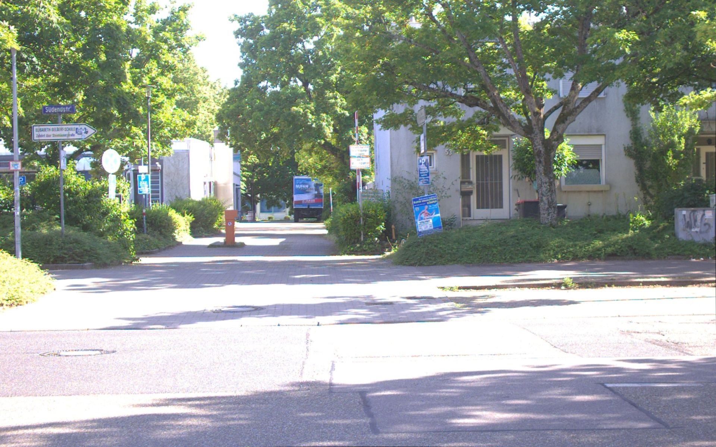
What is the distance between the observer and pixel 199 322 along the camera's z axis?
17179mm

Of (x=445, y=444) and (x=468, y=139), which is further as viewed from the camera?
(x=468, y=139)

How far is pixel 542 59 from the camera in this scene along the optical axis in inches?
1192

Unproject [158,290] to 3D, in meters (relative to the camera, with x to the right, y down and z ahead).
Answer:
(-3.30, 1.19, 21.42)

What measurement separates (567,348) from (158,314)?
7144 mm

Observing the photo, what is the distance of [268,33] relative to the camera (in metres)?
60.8

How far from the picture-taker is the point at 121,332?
15964 millimetres

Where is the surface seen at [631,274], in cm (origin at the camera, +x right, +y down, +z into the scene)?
(499, 100, 2307)

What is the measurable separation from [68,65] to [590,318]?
15892mm

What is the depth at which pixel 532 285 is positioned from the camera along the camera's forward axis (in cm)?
2144

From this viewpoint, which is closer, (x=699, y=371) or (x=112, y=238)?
(x=699, y=371)

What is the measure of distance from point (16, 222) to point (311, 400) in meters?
20.6

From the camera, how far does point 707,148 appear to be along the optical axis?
36.8 m

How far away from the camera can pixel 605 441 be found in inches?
310

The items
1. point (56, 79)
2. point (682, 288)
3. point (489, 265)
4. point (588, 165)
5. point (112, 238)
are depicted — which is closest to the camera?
point (682, 288)

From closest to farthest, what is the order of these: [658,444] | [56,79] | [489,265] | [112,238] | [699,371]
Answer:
[658,444]
[699,371]
[489,265]
[112,238]
[56,79]

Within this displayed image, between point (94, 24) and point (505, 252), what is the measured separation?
9.96 meters

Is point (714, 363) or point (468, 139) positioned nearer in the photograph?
point (714, 363)

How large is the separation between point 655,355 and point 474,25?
1524 cm

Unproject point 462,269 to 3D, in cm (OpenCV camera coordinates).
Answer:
(206, 96, 2467)

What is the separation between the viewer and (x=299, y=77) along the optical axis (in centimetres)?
5823

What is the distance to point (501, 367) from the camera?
11385mm

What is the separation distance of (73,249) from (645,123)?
1838 centimetres
